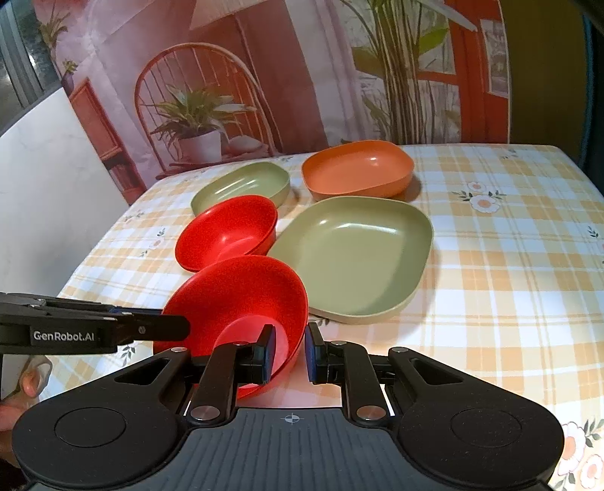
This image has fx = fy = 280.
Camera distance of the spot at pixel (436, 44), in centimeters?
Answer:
About 32.2cm.
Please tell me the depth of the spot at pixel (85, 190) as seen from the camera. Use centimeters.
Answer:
About 91.8cm.
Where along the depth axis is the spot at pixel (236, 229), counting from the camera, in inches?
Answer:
About 13.2in from the camera.
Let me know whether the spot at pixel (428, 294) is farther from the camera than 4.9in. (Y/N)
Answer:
Y
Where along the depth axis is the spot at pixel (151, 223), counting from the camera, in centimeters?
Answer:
It's about 48.2cm away.
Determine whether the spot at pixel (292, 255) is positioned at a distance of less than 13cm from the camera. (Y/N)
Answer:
N
